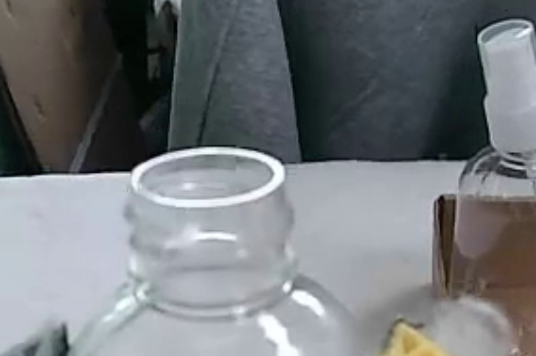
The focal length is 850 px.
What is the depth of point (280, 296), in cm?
11.6
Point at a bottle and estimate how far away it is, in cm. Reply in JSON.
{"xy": [516, 183], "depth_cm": 30.6}
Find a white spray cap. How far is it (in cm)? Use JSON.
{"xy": [519, 102], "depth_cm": 29.4}
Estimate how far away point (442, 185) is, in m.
0.482
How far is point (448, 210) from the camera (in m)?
0.370
